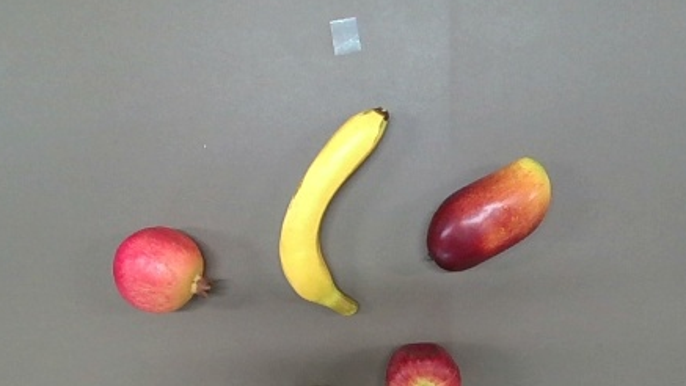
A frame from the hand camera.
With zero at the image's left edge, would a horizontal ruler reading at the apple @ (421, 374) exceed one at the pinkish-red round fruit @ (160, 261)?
Yes.
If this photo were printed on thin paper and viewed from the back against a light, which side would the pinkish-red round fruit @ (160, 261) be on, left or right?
Right.
